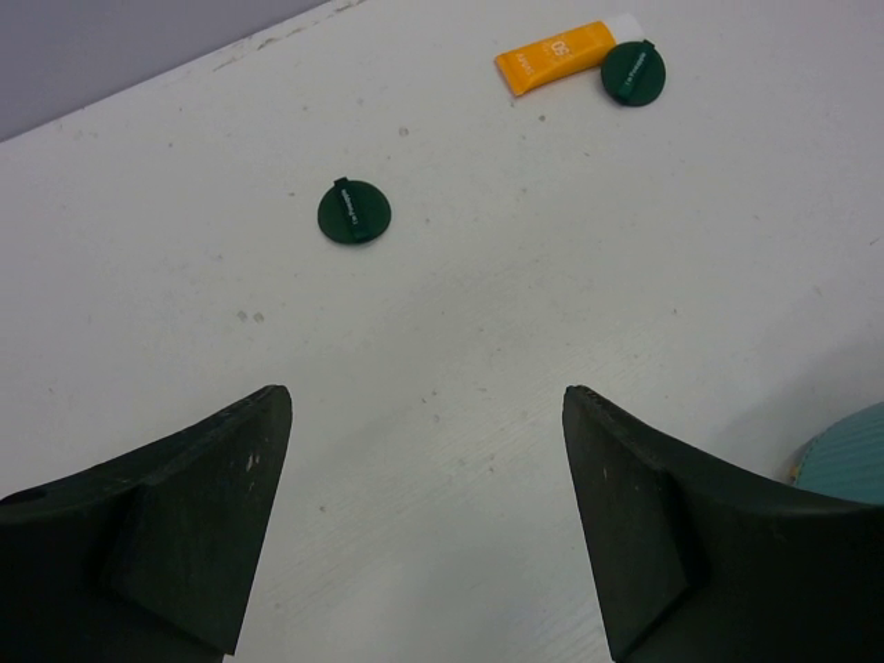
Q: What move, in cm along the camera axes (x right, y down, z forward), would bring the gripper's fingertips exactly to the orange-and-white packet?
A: [10.6, -24.2, 27.1]
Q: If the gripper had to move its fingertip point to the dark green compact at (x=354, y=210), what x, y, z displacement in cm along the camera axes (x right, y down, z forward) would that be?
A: [-5.8, -10.5, 22.6]
